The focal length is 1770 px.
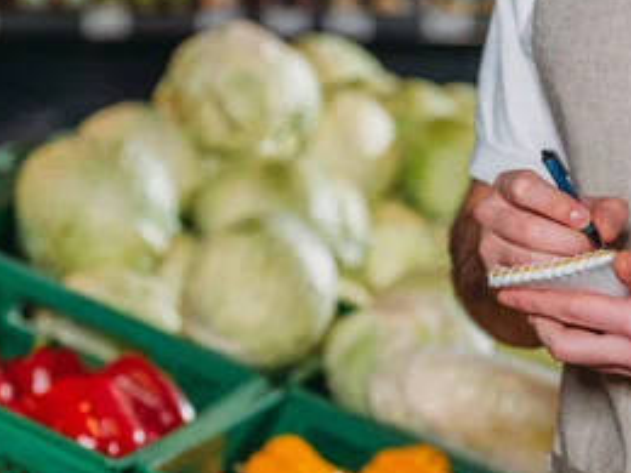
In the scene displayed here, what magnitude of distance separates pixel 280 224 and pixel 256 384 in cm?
37

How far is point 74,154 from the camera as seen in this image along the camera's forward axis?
3508mm

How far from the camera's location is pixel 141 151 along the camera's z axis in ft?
11.6

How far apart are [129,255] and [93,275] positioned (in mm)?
112

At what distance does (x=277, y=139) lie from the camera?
3.74 meters

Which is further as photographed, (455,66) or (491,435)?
(455,66)

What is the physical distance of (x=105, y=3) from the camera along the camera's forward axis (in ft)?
23.1

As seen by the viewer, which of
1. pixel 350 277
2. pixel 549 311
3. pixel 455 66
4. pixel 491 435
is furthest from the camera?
pixel 455 66

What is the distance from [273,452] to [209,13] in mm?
4327

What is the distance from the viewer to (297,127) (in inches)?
148

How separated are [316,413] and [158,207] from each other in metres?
0.66

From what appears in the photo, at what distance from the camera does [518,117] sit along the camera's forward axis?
1973mm

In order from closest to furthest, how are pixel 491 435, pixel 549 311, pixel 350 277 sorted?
pixel 549 311, pixel 491 435, pixel 350 277

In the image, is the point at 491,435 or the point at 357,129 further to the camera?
the point at 357,129

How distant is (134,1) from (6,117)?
111 cm

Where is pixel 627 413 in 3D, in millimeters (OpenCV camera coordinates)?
(321, 182, 1835)

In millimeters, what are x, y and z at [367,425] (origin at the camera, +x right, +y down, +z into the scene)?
(88, 319, 2997)

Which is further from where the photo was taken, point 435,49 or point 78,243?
point 435,49

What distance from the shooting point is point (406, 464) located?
2837 millimetres

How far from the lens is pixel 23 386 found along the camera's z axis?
2.93 meters

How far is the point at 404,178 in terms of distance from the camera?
3.92 meters

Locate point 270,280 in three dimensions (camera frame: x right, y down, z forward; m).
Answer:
(-0.08, 0.08, 3.20)

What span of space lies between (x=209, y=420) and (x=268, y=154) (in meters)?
1.02
